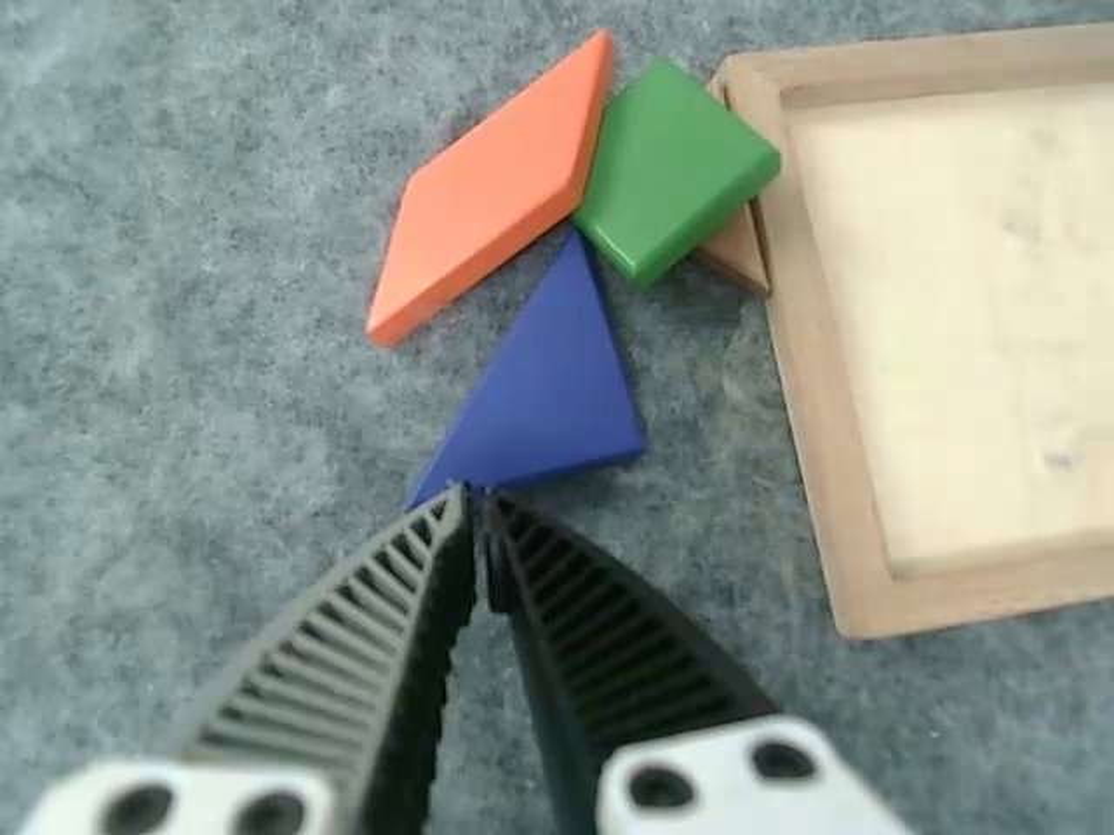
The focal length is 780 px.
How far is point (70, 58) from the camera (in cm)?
16.3
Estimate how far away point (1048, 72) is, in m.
0.174
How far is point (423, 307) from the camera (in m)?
0.151
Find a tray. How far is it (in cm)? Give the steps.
Position in the image: (820, 402)
Opposite edges: (909, 40), (909, 632)
Size in pixels = 632 - 40 = 592 px
True size: about 12.4 cm
Depth = focal length * true size / size in pixels = 780 * 12.4 / 592 = 16.3 cm
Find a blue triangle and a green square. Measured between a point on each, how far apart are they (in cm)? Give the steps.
Blue triangle: at (549, 381), depth: about 14.7 cm
Green square: at (674, 166), depth: about 14.7 cm
Difference in the image plane: about 4.7 cm
Depth difference = 14.7 - 14.7 = 0.0 cm
Straight-line distance = sqrt(difference in the image plane^2 + depth difference^2) = sqrt(4.7^2 + 0.0^2) = 4.7 cm
